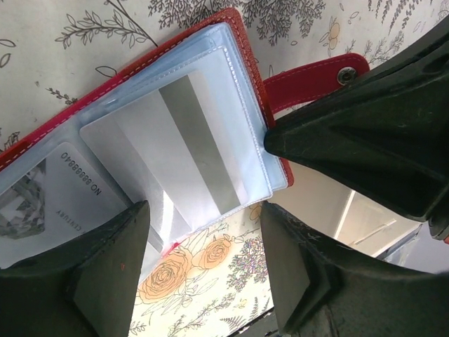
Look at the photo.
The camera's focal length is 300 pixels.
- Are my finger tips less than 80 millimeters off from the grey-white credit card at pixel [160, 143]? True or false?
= True.
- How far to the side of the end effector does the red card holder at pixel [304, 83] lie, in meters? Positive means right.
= 0.050
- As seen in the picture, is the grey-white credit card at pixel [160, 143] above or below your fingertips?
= Above.
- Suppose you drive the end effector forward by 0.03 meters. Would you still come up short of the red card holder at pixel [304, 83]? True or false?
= True.
